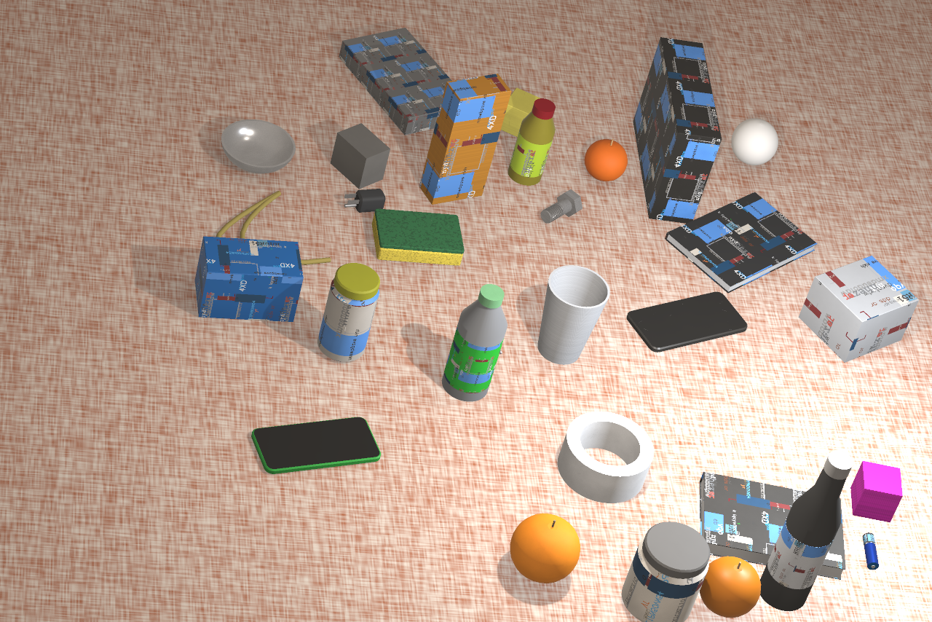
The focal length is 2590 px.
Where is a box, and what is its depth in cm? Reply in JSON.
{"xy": [248, 279], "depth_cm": 321.1}
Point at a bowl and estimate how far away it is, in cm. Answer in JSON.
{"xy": [258, 146], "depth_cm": 351.1}
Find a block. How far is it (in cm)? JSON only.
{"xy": [876, 491], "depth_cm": 320.3}
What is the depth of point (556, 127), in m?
3.69
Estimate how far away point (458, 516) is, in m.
3.09
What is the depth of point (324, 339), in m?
3.22
